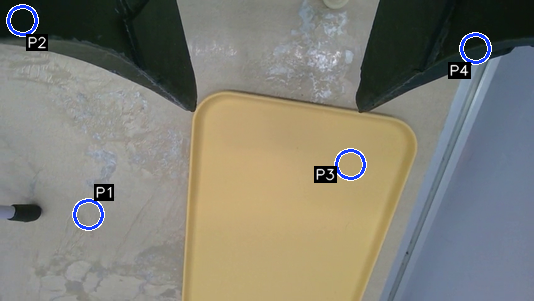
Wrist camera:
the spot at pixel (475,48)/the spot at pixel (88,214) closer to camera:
spot at pixel (475,48)
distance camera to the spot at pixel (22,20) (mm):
46
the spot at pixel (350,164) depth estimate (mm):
282
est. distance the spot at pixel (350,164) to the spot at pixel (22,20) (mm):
274
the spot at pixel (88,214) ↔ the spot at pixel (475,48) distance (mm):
375
